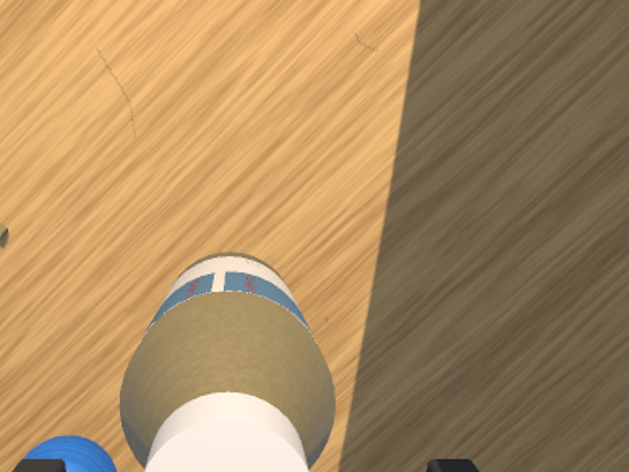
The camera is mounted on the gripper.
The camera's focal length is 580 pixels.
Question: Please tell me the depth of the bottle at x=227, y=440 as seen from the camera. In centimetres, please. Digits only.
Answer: 9.4

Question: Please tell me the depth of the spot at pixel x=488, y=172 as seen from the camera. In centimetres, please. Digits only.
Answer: 24.1

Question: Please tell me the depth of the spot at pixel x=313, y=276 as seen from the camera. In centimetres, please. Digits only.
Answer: 23.5

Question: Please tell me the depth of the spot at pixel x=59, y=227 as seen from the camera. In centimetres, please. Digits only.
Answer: 21.9

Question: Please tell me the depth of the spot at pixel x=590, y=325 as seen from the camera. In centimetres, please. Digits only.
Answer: 25.3

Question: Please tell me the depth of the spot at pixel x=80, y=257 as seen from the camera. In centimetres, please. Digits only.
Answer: 22.1

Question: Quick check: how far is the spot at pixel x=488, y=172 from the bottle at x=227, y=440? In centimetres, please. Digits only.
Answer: 17.8

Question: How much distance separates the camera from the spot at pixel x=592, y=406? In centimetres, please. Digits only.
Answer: 25.7

